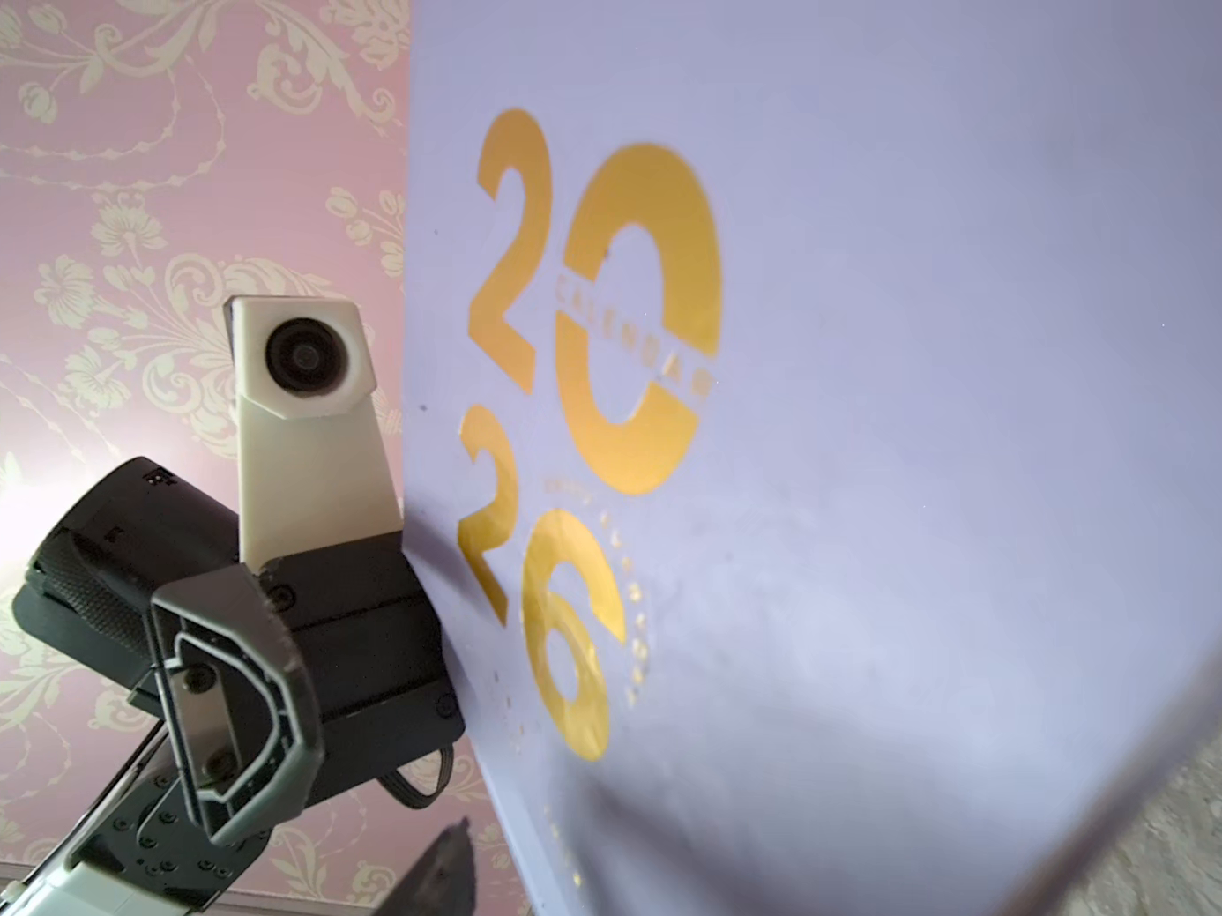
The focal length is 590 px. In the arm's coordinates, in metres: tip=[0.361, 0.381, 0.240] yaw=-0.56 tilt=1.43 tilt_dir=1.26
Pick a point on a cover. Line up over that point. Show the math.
Cover: pixel (903, 459)
Where the gripper would land: (653, 857)
Gap right in the picture: about 0.075 m
Gap up in the picture: about -0.003 m
Picture right, in the arm's axes = (cos(yaw), sin(yaw)) = (cos(-0.56), sin(-0.56)) = (0.847, -0.531)
Picture up, in the arm's axes = (-sin(yaw), cos(yaw)) = (0.531, 0.847)
Move = gap right * picture right + gap up * picture up = 0.075 * (0.847, -0.531) + (-0.003) * (0.531, 0.847) = (0.062, -0.042) m
Goal = tip + move = (0.361, 0.381) + (0.062, -0.042) = (0.423, 0.339) m
Distance to move = sqrt(0.062^2 + (-0.042)^2) = 0.075 m
Lined up to begin with (within 0.02 m)? 0.075 >= 0.02, so no
